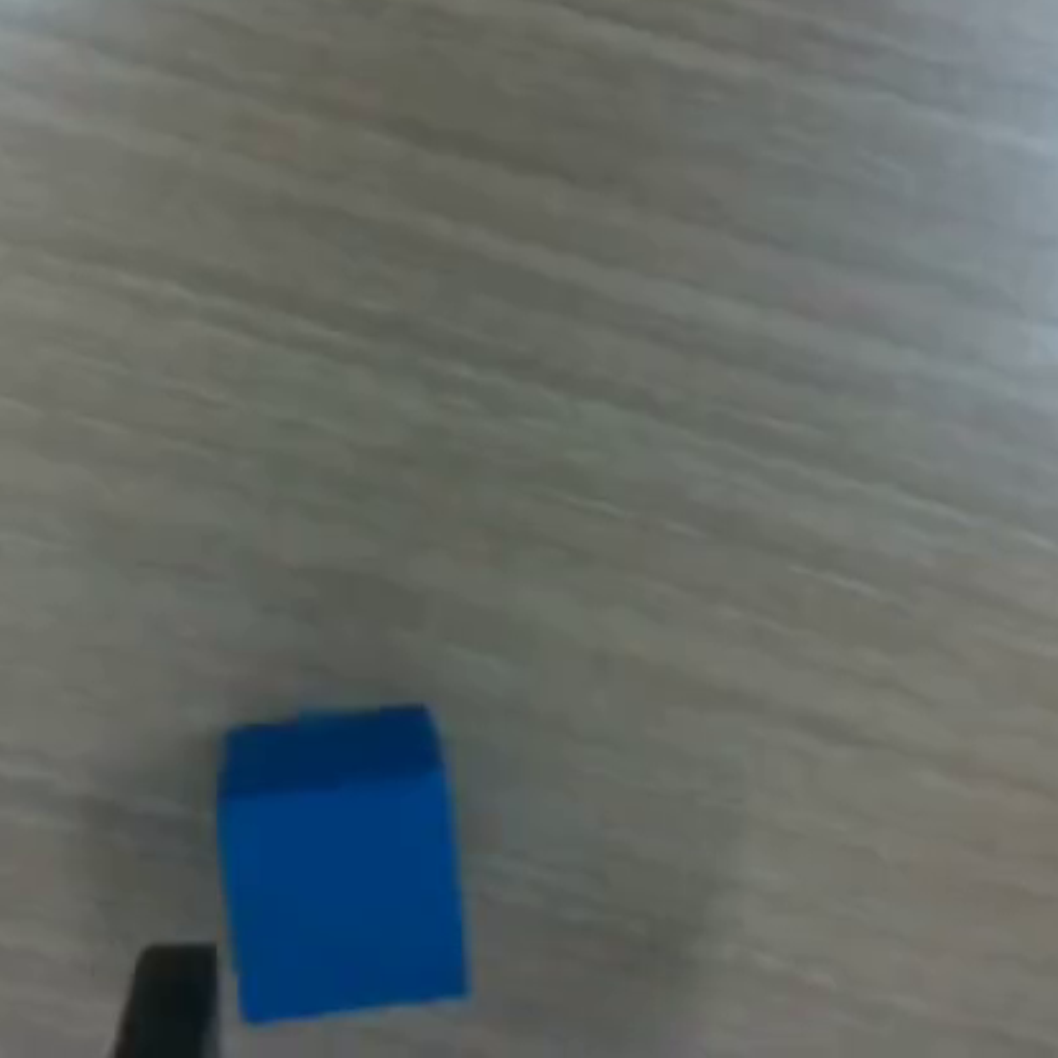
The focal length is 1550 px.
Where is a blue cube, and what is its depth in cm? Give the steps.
Position in the image: (335, 801)
Opposite edges: (320, 714), (359, 1007)
Apparent size = sqrt((359 - 320)**2 + (1007 - 714)**2) = 296 px
Physical size ~ 3.4 cm
Distance from the camera = focal length * physical size / apparent size = 1550 * 3.4 / 296 = 17.8 cm
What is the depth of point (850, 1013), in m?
0.197
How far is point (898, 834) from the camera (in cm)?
19.4
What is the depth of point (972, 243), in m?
0.183
